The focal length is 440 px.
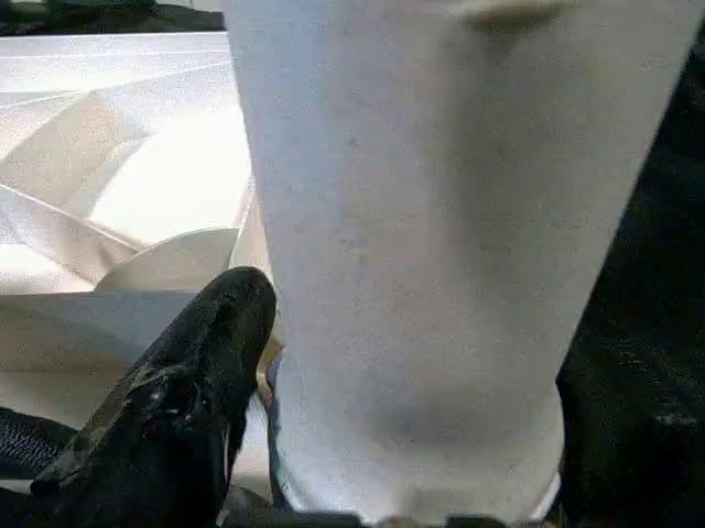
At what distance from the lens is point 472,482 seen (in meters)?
0.08
